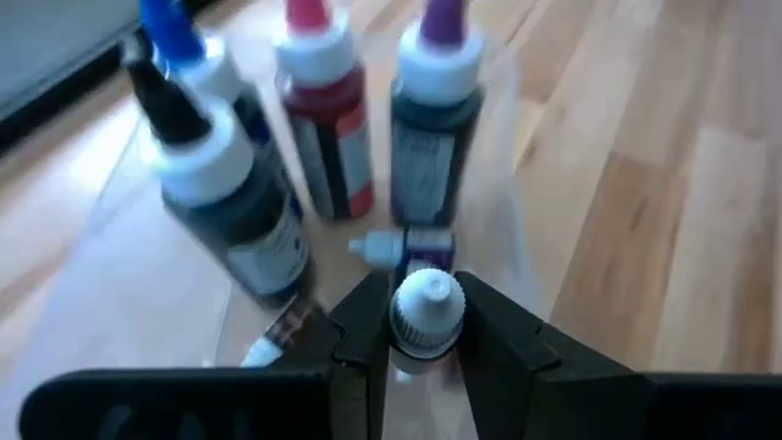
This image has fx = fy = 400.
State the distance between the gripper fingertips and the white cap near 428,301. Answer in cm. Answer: 2.9
